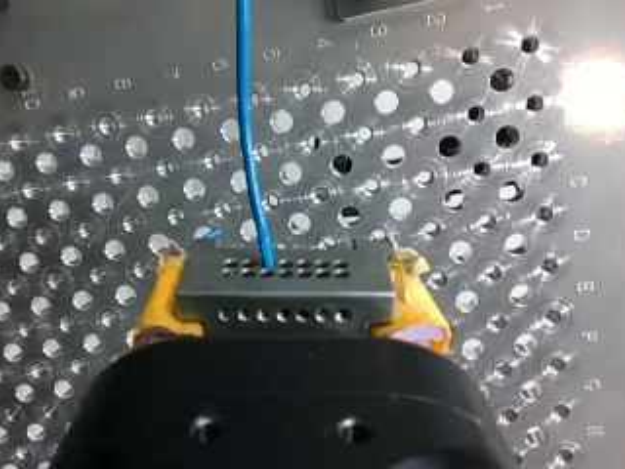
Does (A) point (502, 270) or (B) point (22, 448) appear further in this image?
(B) point (22, 448)

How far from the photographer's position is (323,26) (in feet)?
0.709

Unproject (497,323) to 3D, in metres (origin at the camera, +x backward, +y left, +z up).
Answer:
(-0.234, -0.072, -0.035)

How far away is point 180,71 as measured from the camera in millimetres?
225

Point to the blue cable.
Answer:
[249,127]

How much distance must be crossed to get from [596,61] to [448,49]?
5.0cm

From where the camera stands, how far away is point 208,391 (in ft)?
0.258

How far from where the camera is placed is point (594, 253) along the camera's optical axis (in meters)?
0.224

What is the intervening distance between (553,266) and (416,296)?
12.5 centimetres

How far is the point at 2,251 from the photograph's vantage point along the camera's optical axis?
9.89 inches

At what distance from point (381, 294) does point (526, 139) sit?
130 millimetres

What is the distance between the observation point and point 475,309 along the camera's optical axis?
23.4cm

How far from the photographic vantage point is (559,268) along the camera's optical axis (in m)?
0.227

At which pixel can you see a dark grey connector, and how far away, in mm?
(282,280), 117 mm

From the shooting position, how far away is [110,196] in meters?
0.240

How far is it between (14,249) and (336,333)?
19.0cm

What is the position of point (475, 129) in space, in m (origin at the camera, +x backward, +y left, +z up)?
(-0.219, -0.060, 0.038)

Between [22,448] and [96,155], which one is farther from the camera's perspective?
[22,448]

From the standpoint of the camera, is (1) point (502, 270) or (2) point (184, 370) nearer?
(2) point (184, 370)
